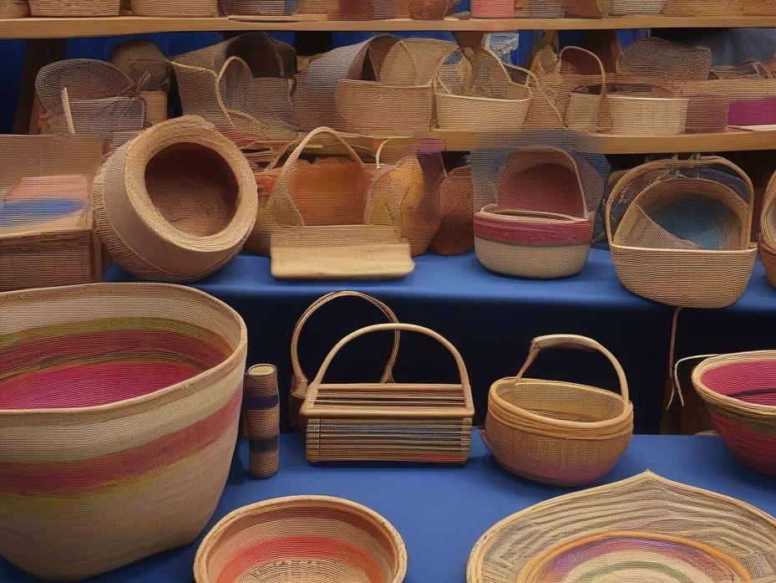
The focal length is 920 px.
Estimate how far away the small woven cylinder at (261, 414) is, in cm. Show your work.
Opposite edges: (261, 363), (261, 478)
Actual size ≈ 23.2 cm
Apparent size = 478 − 363 = 115 px
Distance = focal length × actual size / apparent size = 920 × 23.2 / 115 = 185.6 cm
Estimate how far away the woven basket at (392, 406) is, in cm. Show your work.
Opposite edges: (299, 408), (474, 408)
Actual size ≈ 37.1 cm
Apparent size = 474 − 299 = 175 px
Distance = focal length × actual size / apparent size = 920 × 37.1 / 175 = 195.0 cm
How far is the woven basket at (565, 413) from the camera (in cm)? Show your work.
Opposite edges: (559, 334), (559, 486)
Actual size ≈ 30.6 cm
Apparent size = 486 − 334 = 152 px
Distance = focal length × actual size / apparent size = 920 × 30.6 / 152 = 185.2 cm
